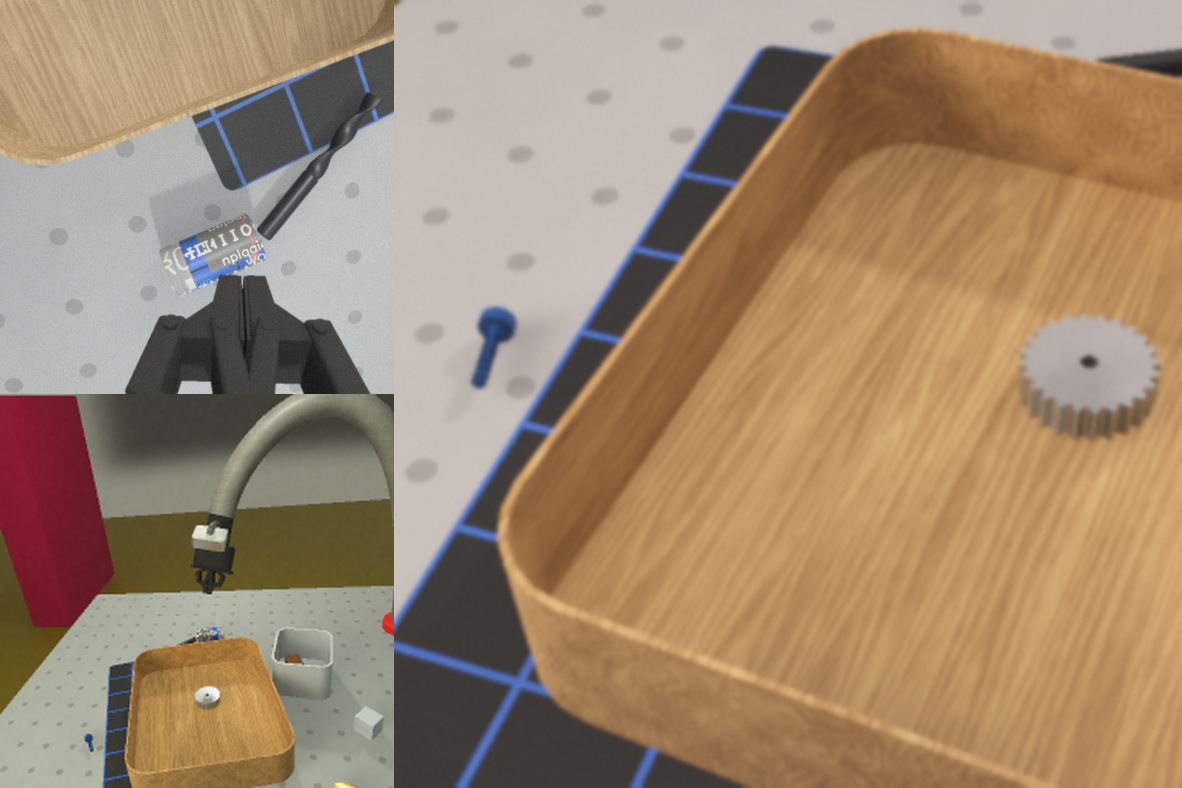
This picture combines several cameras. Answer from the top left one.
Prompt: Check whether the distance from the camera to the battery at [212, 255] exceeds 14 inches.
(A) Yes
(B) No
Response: (B) No

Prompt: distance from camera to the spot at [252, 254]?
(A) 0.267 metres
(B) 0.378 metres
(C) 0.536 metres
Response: (A) 0.267 metres

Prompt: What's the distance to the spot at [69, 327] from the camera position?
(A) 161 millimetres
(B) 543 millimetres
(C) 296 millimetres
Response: (C) 296 millimetres

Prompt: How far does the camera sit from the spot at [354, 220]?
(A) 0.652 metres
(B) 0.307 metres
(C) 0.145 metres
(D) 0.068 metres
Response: (B) 0.307 metres

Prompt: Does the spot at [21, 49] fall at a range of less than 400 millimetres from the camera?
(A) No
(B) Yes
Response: (B) Yes

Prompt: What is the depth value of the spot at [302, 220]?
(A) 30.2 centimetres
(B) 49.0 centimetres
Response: (A) 30.2 centimetres

